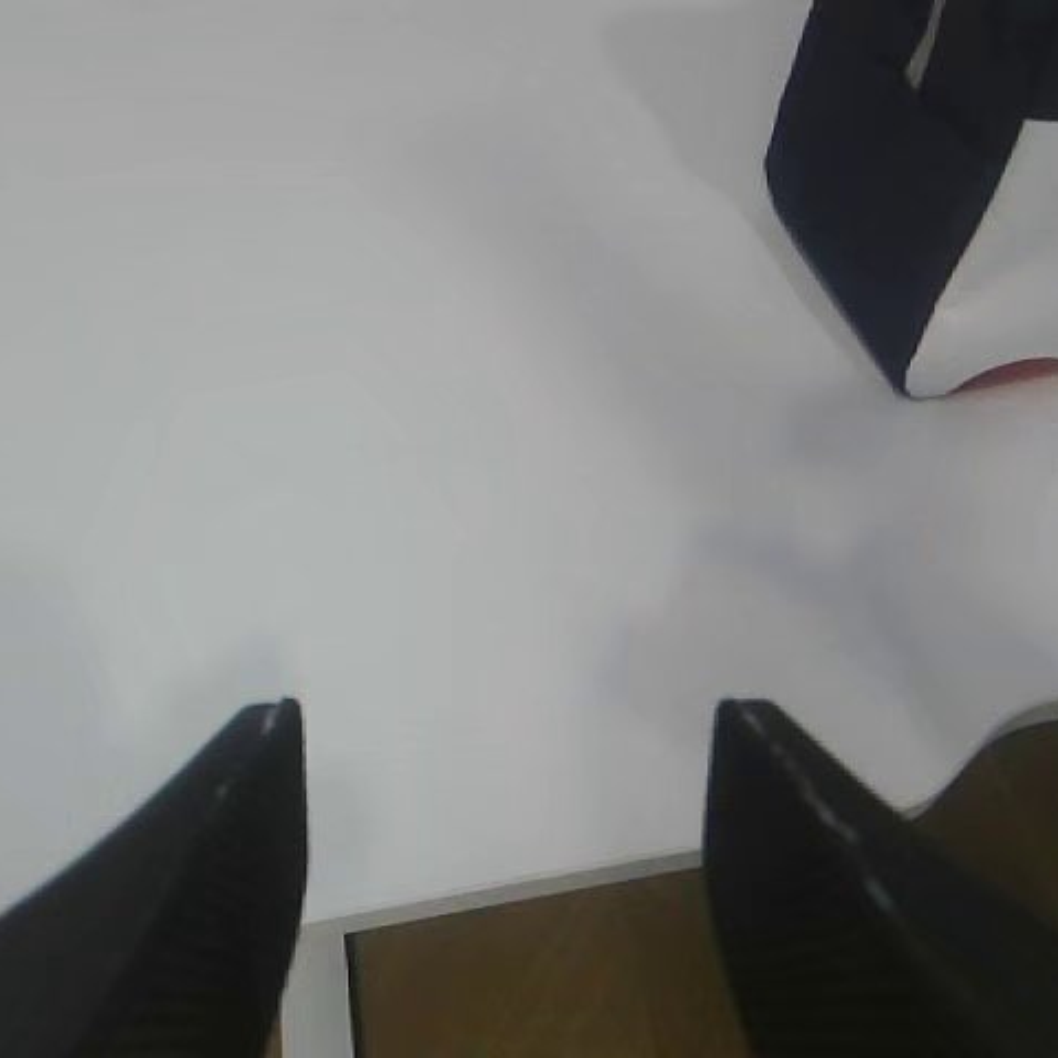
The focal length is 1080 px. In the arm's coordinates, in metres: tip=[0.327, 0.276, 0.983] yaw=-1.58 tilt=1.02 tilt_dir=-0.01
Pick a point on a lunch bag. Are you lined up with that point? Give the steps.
Lunch bag: at (929, 199)
Going straight down, the gripper lands: below the picture
Error right in the picture ≈ 0.149 m
Error up in the picture ≈ 0.272 m
Picture right, in the arm's axes = (cos(yaw), sin(yaw)) = (cos(-1.58), sin(-1.58)) = (-0.009, -1.000)
Picture up, in the arm's axes = (-sin(yaw), cos(yaw)) = (1.000, -0.009)
Move = error right × picture right + error up × picture up = 0.149 × (-0.009, -1.000) + 0.272 × (1.000, -0.009) = (0.271, -0.151) m
Target = tip + move = (0.327, 0.276) + (0.271, -0.151) = (0.598, 0.125) m
Length of the move = √(0.271² + (-0.151)²) = 0.310 m
Lined up (within 0.02 m)? 0.310 ≥ 0.02, so no
